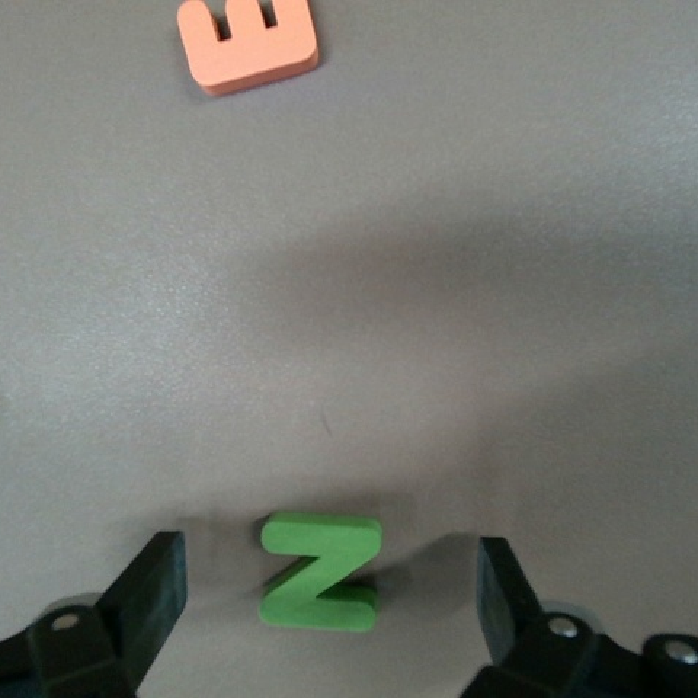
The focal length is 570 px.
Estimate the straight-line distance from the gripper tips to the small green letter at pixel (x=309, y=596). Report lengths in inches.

Close to 0.6 in.

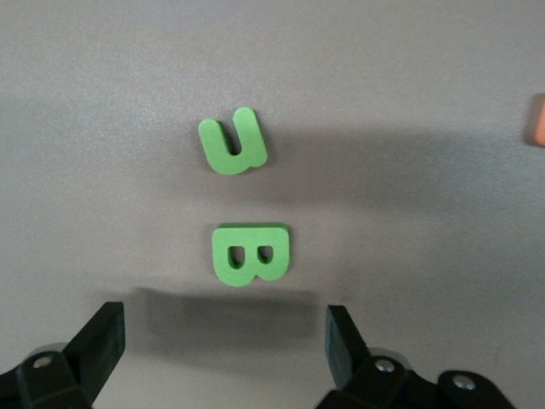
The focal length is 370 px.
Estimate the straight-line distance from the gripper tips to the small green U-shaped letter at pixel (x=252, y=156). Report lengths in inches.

Close to 3.0 in.

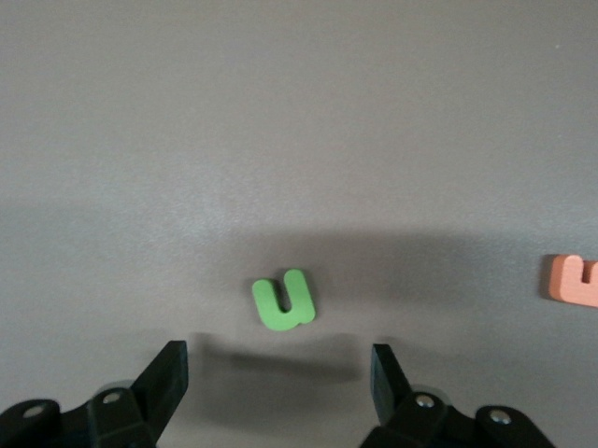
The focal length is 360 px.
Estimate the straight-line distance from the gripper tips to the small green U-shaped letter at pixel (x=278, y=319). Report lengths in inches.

Close to 0.9 in.

